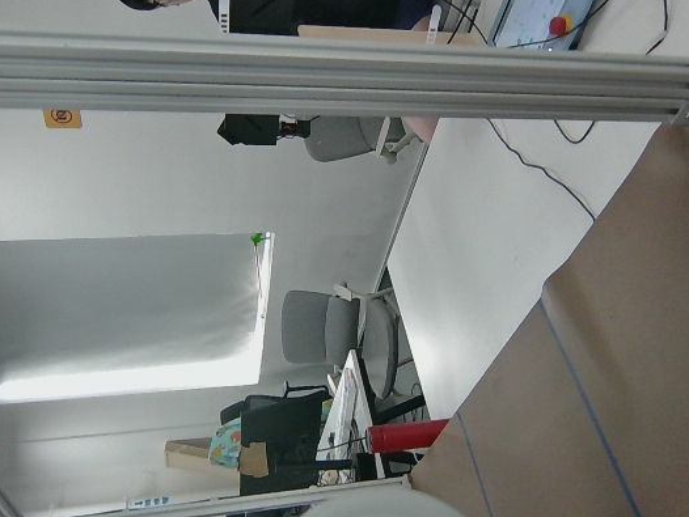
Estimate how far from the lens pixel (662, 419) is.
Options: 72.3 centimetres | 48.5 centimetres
72.3 centimetres
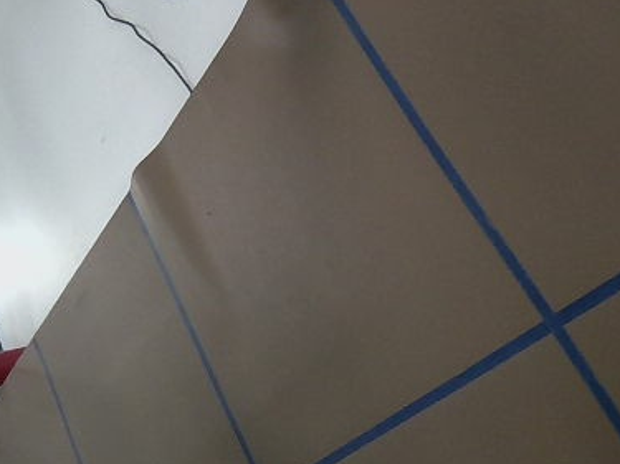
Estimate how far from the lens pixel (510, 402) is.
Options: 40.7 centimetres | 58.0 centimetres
58.0 centimetres
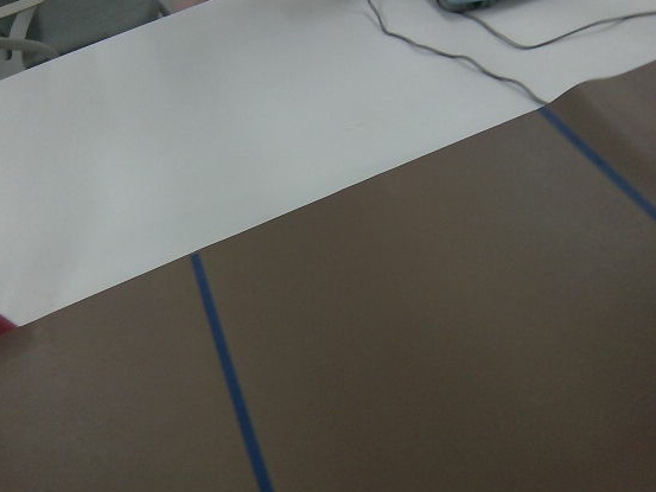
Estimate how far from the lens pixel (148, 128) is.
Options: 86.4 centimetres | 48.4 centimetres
86.4 centimetres
